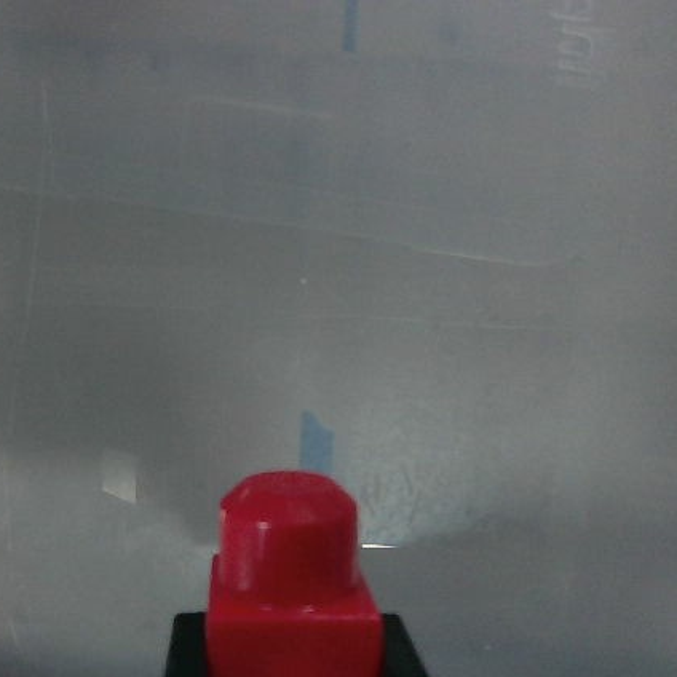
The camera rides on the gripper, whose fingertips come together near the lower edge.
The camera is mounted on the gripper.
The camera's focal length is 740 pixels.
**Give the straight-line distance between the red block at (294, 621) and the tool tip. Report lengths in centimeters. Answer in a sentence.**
The gap from the gripper tips to the red block at (294, 621) is around 2cm.

